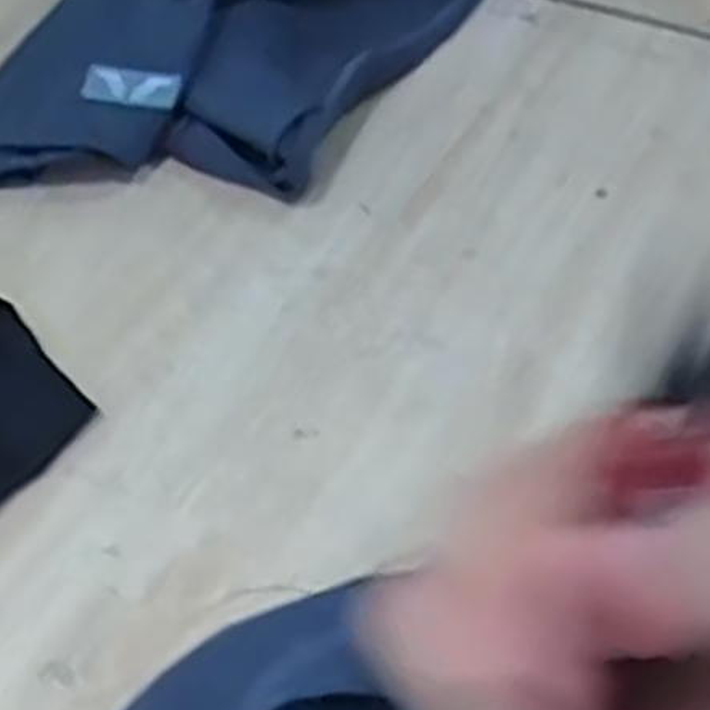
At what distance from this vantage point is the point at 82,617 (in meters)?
0.53

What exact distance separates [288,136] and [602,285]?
0.633ft

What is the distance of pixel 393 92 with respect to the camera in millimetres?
724

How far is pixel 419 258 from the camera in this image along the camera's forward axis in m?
0.66

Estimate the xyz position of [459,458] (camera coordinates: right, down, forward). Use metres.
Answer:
(0.051, 0.051, 0.582)

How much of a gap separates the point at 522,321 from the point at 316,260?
12.1cm

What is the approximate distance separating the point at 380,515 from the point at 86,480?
0.476 ft

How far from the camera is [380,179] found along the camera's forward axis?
692 mm

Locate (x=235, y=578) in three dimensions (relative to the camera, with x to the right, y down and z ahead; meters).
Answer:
(-0.055, 0.103, 0.541)

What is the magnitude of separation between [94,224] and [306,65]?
0.527 feet

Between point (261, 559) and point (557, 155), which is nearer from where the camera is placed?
point (261, 559)

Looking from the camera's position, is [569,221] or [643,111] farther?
[643,111]

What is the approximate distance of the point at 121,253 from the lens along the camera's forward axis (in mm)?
666

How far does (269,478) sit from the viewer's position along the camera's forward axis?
0.58m

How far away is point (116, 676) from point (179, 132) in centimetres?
34.9

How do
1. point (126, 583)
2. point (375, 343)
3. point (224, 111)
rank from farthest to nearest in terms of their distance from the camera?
point (224, 111) > point (375, 343) > point (126, 583)

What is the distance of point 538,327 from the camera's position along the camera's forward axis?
24.87 inches

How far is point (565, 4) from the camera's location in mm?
809

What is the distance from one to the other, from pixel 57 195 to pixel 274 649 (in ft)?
1.12

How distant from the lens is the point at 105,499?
1.856 feet

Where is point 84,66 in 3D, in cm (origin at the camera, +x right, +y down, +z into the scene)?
(-17.0, -18.1, 73.0)

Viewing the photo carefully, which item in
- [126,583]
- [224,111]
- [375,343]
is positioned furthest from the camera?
[224,111]
